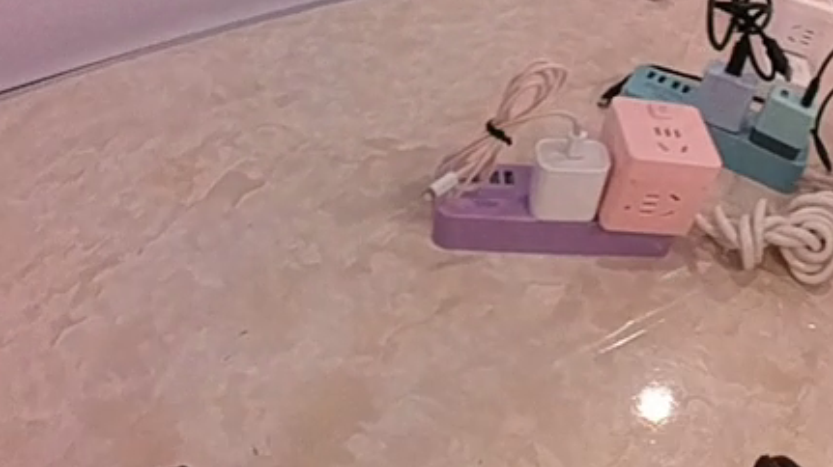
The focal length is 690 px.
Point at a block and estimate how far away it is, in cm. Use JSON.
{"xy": [661, 149], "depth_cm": 37.8}
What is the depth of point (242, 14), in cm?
62.0
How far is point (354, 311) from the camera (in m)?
0.384
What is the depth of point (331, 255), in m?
0.413
